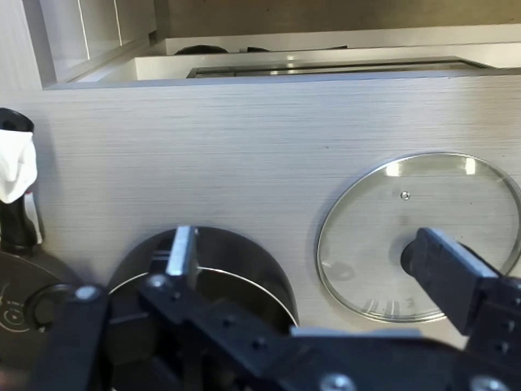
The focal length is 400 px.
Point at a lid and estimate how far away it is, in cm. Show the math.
Location: (441, 190)
Edge pixels: (332, 295), (506, 175)
Size in pixels = √((506 − 332)² + (295 − 175)²) = 211 px
True size ≈ 25.5 cm
Depth = focal length × true size / size in pixels = 400 × 25.5 / 211 = 48.3 cm
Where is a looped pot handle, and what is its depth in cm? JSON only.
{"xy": [36, 325], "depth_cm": 55.2}
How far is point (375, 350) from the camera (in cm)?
9.2
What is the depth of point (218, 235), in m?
0.480
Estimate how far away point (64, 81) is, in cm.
49.3
